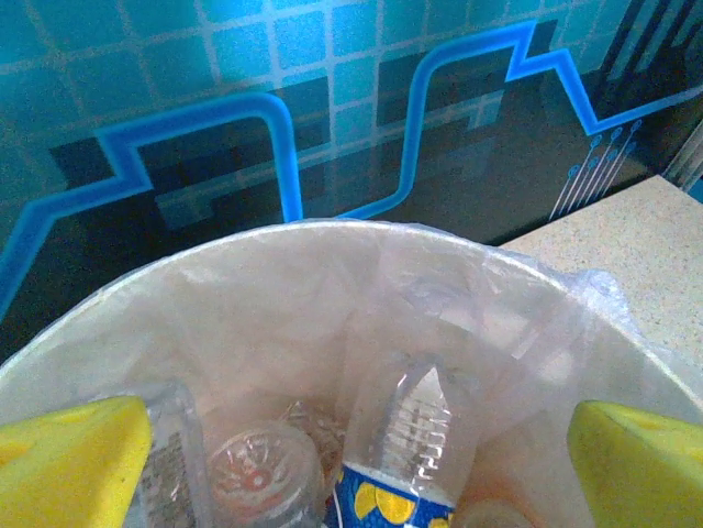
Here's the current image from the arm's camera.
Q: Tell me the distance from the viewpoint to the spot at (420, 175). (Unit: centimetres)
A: The spot at (420, 175) sits about 40.9 cm away.
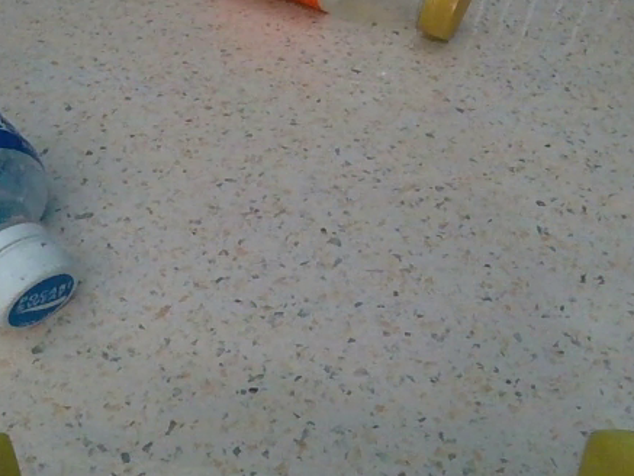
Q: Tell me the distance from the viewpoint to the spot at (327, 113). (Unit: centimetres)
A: The spot at (327, 113) sits about 27.5 cm away.
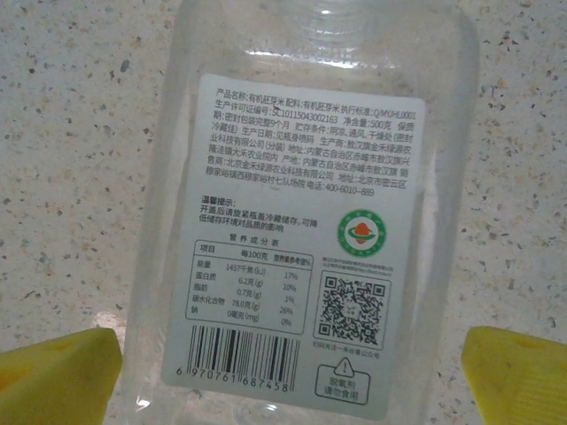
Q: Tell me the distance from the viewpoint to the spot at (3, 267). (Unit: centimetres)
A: The spot at (3, 267) sits about 14.7 cm away.
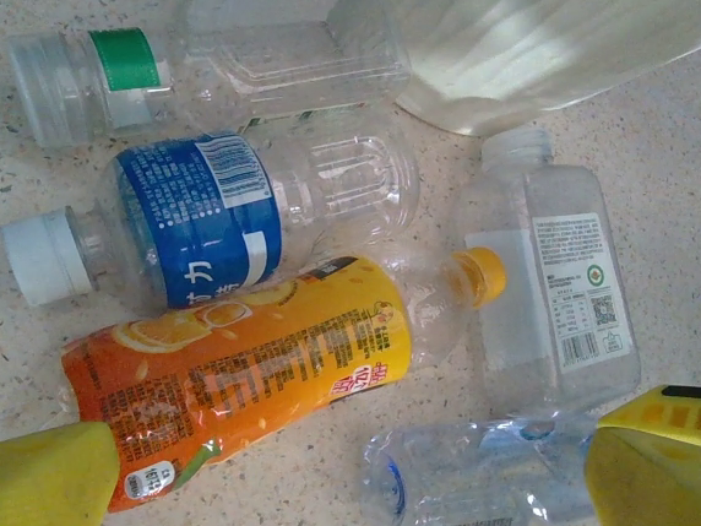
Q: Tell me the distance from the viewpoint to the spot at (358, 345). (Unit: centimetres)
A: The spot at (358, 345) sits about 18.5 cm away.
